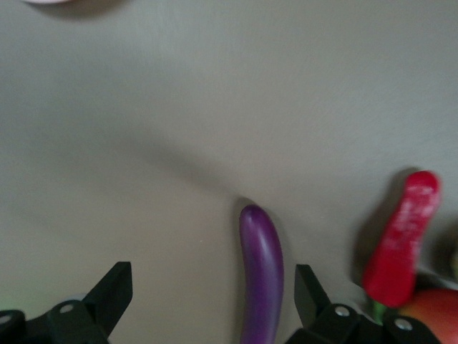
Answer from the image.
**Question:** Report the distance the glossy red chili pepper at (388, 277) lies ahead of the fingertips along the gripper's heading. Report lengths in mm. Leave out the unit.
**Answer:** 98

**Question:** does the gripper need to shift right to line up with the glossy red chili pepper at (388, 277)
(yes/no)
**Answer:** Yes.

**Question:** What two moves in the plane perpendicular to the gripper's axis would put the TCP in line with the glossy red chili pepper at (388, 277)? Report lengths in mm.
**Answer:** right 162 and down 45

